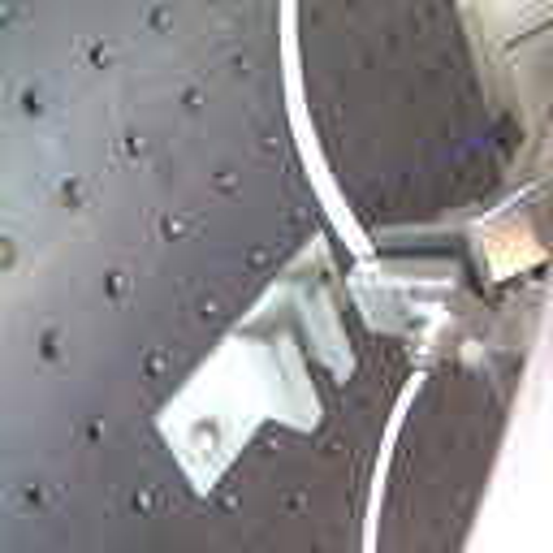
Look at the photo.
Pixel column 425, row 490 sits 23.4 centimeters from the camera.
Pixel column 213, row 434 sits 15.3 centimeters from the camera.
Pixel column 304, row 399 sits 14.8 centimeters from the camera.
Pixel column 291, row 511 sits 17.7 centimeters from the camera.
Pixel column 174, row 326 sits 14.8 centimeters from the camera.
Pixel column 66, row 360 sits 12.6 centimeters from the camera.
